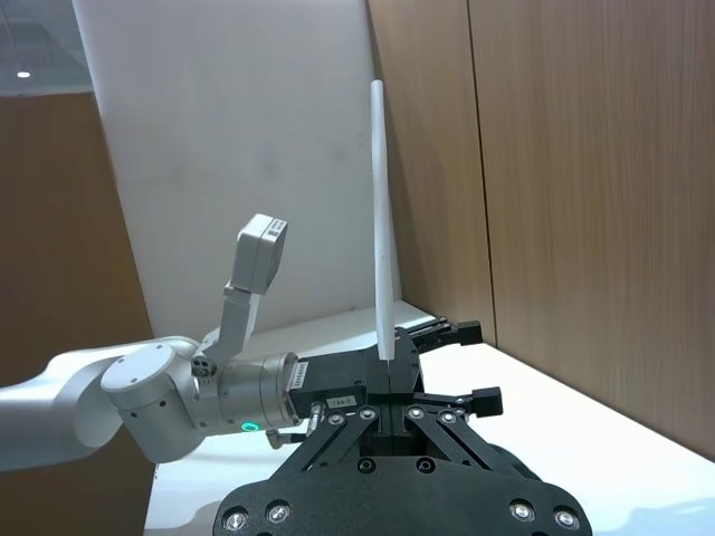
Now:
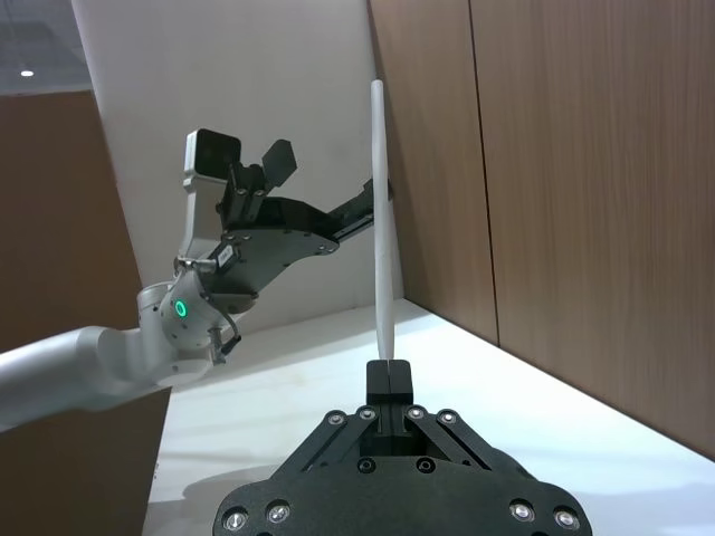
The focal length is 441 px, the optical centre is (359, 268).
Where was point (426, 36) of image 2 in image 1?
[424, 38]
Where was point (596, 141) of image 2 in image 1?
[593, 143]
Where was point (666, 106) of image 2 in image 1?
[662, 110]
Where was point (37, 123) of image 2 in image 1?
[36, 124]
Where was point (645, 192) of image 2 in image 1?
[641, 194]
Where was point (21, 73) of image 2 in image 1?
[18, 74]
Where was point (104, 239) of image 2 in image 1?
[103, 240]
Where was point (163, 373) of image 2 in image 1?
moved
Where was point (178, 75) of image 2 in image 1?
[177, 76]
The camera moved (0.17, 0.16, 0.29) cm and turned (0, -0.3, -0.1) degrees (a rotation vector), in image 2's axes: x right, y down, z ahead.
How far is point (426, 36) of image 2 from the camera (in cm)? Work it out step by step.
Match in image 1: (424, 38)
Lens distortion: small
With the camera's turn undone = (424, 38) rotated by (0, 0.3, 0.1) degrees = (427, 38)
Disparity in y = 38 - 36 = 2 px, too small to triangulate
Depth ≈ 72.3 cm
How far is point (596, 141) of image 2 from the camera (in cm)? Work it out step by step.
Match in image 1: (593, 143)
Lens distortion: small
With the camera's turn undone = (593, 143) rotated by (0, 0.3, 0.1) degrees = (596, 143)
Disparity in y = 143 - 141 = 2 px, too small to triangulate
Depth ≈ 45.0 cm
